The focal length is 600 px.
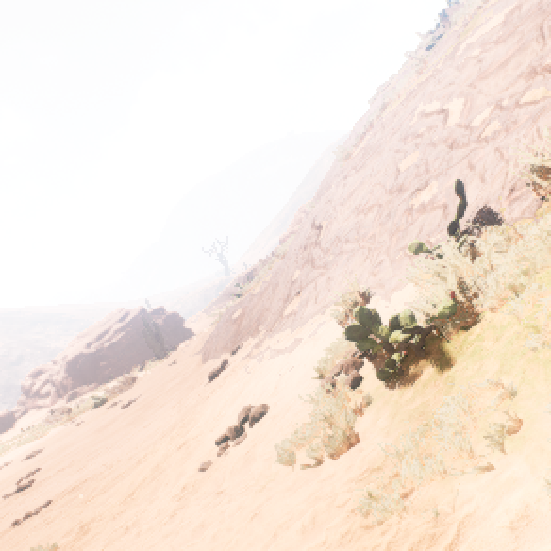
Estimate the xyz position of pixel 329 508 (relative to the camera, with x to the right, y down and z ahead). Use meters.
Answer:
(0.31, 1.31, 3.30)

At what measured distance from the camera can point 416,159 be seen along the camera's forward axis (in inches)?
300

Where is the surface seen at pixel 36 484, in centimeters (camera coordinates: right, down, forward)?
(-455, 403, 1171)

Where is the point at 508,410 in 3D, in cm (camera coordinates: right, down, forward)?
(106, 62, 265)

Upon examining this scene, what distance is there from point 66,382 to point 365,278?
147 feet

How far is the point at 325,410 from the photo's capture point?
4525mm

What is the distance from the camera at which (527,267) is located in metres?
4.02

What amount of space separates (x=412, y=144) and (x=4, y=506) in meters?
9.20

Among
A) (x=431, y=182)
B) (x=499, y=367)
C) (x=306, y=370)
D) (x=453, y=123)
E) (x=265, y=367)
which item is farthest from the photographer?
(x=265, y=367)

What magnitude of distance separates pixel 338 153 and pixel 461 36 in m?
3.95

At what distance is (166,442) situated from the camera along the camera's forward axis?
27.3ft

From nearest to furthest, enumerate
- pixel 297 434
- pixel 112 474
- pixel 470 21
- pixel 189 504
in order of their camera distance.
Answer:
pixel 297 434
pixel 189 504
pixel 112 474
pixel 470 21

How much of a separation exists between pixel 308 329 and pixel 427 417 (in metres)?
4.17

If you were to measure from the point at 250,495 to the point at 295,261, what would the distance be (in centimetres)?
685

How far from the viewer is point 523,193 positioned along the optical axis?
497cm

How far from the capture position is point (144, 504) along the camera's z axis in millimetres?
5943

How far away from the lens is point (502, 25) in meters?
7.99

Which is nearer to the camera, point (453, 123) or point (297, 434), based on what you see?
point (297, 434)

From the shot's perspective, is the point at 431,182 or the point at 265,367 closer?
the point at 431,182

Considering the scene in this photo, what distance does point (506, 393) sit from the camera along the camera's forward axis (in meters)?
2.97

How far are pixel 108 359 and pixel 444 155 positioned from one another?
147ft

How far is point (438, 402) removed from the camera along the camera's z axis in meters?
3.50
